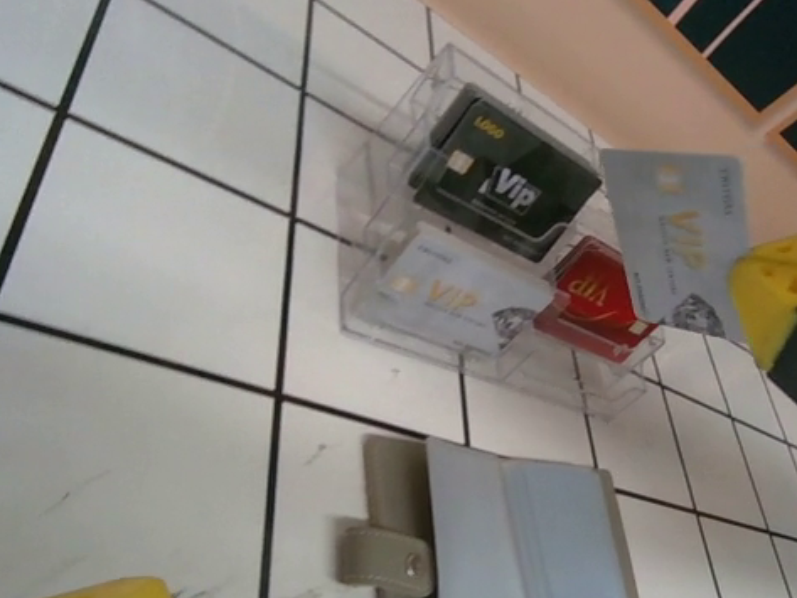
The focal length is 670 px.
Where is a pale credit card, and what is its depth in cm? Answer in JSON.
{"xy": [678, 202], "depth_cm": 23.6}
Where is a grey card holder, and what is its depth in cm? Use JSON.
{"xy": [386, 556], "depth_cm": 24.7}
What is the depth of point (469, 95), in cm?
29.1
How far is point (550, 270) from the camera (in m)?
0.35
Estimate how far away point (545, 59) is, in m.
0.62
